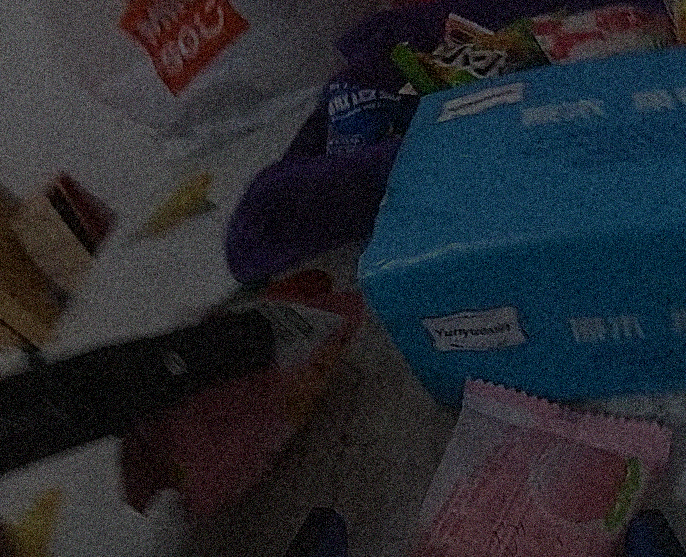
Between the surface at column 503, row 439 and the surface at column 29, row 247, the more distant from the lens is the surface at column 29, row 247.
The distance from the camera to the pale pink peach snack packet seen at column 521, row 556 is 3.8 inches.
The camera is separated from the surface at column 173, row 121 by 17.1 inches.
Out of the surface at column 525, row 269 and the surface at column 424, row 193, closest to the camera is the surface at column 525, row 269.
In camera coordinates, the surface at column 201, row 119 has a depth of 17.1 inches.
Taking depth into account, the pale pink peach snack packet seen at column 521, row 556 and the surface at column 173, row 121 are 16.8 inches apart.
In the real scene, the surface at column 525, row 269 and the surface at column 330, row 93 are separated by 6.6 inches, point to point.
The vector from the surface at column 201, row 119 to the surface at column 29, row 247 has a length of 20.6 inches.
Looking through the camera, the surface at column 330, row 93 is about 9.6 inches away.
